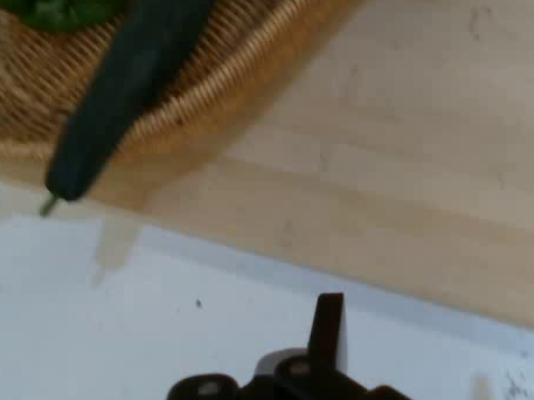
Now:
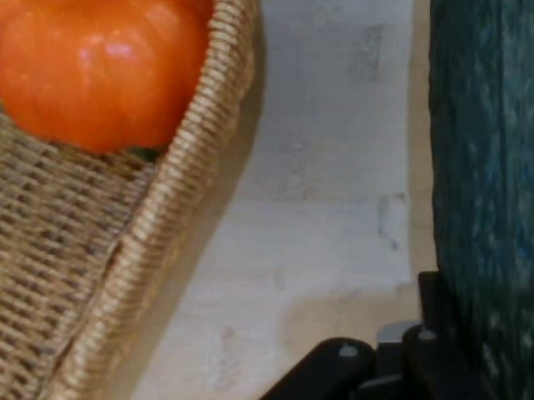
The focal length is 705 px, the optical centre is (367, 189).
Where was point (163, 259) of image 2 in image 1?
out of view
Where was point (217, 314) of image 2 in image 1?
[349, 56]
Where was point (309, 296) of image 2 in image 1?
[413, 57]
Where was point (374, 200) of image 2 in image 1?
[469, 9]
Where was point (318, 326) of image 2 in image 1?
[415, 75]
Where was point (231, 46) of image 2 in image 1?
out of view
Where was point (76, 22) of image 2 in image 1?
out of view
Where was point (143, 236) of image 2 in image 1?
out of view
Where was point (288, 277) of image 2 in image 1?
[401, 43]
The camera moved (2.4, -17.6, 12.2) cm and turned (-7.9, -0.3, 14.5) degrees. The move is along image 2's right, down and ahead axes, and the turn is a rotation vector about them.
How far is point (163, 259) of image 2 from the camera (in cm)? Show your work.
Same point in image 1: out of view, so can't triangulate
Depth by eye: about 21.7 cm
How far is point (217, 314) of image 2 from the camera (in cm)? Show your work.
Same point in image 1: (349, 56)
Lens distortion: small
With the camera's turn undone = (349, 56) rotated by (7.9, 0.3, -14.5) degrees = (306, -38)
Disparity in y = -38 - 314 = -352 px
Pixels from centre = -38 - 189 = -227 px
Depth = (focal length * move down - pixels from centre * move ahead) / disparity = (705 * (-17.6) - (-227) * 12.2) / (-352) = (-12408 - (-2769.4)) / (-352) = -9638.6 / (-352) = 27.4 cm
